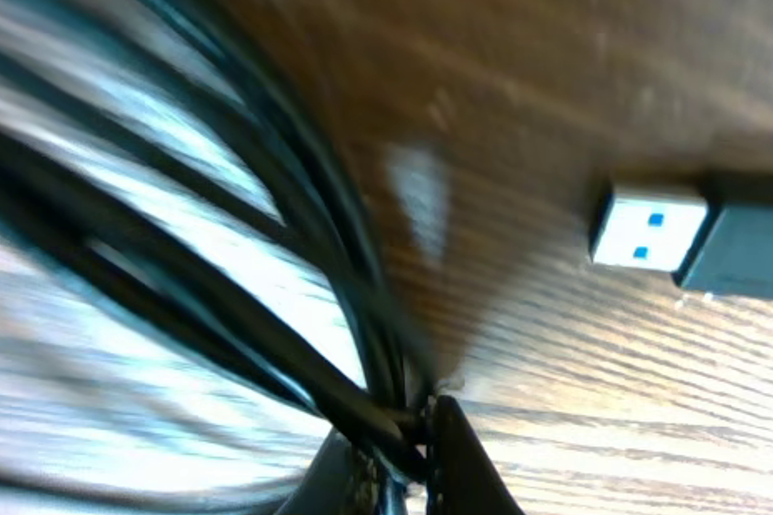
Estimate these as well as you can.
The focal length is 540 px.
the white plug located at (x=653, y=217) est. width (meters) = 0.013
